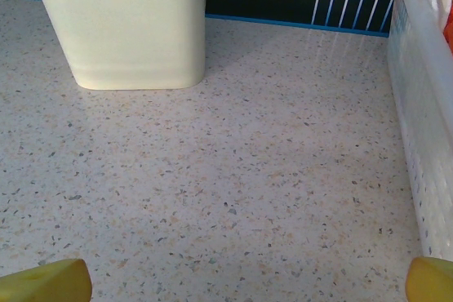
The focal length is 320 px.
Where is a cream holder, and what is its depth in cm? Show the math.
Position in the image: (128, 23)
Edge pixels: (51, 23), (205, 23)
Apparent size = 205 - 51 = 154 px
Physical size ≈ 11.6 cm
Distance from the camera = focal length × physical size / apparent size = 320 × 11.6 / 154 = 24.1 cm
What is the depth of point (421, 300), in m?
0.087
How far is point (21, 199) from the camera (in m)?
0.200
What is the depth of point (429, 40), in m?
0.151
